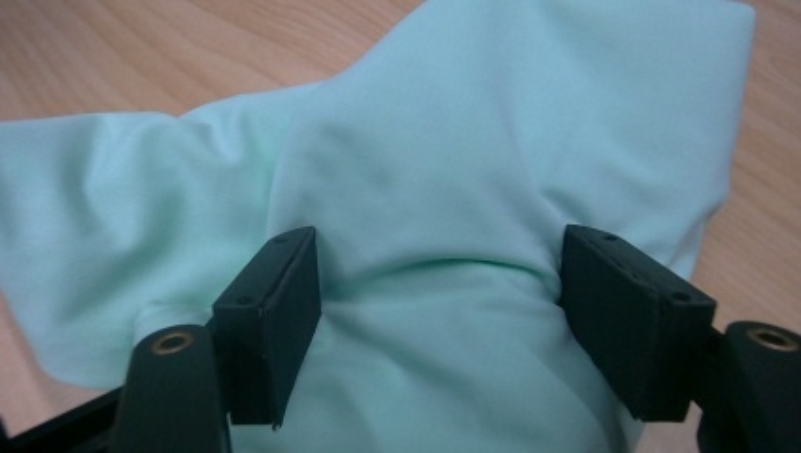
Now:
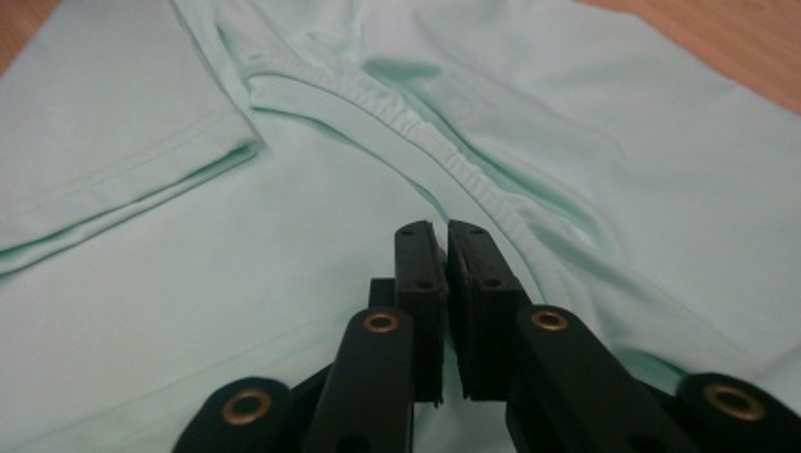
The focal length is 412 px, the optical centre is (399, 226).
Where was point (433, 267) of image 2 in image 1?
on the gripper
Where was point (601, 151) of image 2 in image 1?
hidden
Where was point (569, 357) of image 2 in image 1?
on the gripper
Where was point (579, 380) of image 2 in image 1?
on the gripper
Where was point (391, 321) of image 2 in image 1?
on the gripper
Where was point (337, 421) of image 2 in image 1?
on the gripper
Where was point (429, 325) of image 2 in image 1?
on the gripper
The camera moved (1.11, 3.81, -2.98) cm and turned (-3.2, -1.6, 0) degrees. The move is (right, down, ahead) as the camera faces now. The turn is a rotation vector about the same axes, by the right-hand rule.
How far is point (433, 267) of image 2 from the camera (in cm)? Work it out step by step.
In image 1: it moves with the camera, so can't triangulate
Depth ~ 8.3 cm
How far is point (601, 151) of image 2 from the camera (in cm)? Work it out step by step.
In image 1: hidden, so can't triangulate
Depth ~ 13.1 cm
